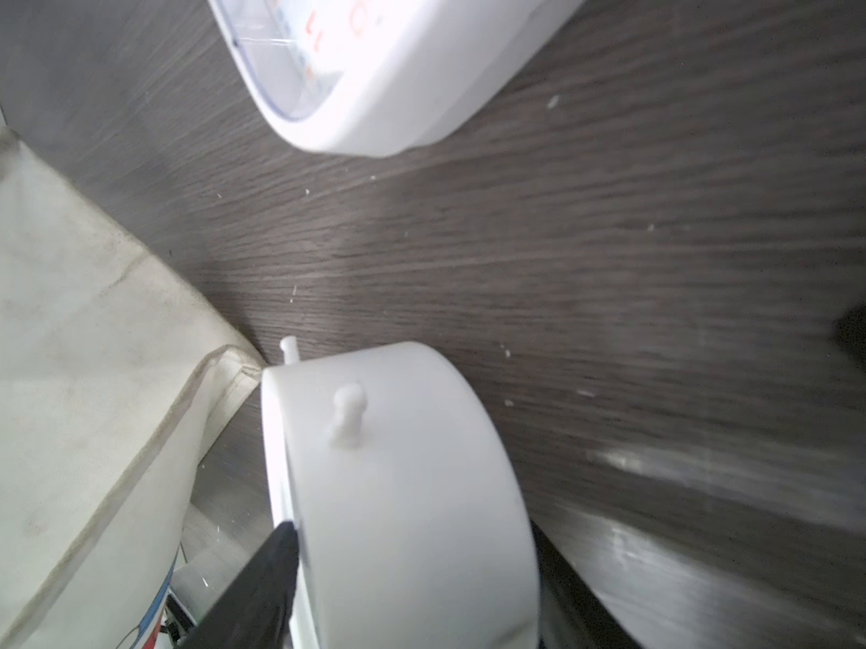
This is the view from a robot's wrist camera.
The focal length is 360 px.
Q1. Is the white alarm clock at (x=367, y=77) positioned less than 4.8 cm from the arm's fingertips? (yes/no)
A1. no

